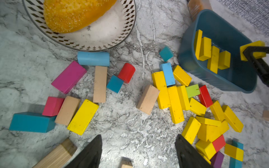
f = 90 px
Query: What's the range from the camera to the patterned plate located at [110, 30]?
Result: 22.5 cm.
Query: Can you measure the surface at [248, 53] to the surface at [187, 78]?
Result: 13.3 cm.
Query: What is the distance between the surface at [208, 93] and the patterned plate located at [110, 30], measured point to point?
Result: 31.4 cm.
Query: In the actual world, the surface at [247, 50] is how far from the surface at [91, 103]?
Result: 36.4 cm.
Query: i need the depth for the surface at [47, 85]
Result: 18.5 cm.
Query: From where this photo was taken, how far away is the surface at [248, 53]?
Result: 21.3 cm.
